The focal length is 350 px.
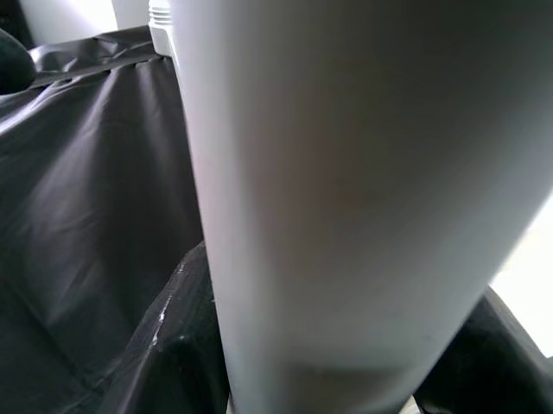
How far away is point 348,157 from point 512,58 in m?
0.022

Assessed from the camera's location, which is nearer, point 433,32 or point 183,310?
point 433,32

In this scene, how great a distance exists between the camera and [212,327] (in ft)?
0.198

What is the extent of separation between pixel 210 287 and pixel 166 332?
11 mm

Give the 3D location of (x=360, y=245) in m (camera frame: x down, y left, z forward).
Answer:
(0.007, -0.013, 0.055)

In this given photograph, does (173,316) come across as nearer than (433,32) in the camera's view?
No

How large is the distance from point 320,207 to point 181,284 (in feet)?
0.106

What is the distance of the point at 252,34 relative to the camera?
1.66 inches

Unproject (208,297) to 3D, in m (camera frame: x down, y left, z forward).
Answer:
(0.017, 0.013, 0.063)

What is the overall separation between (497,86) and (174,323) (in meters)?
0.059

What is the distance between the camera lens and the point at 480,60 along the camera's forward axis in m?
0.042

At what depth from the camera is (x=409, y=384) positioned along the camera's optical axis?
2.51 inches

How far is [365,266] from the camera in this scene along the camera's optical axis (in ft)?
0.185

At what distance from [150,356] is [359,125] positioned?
0.156ft

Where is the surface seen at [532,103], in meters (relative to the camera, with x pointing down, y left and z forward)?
(-0.012, -0.032, 0.044)

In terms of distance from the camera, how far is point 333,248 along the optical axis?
0.180 ft

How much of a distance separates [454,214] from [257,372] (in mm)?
41

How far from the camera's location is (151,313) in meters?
0.064

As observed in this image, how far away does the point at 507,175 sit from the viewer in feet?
0.163

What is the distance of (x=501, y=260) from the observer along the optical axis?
0.061 metres
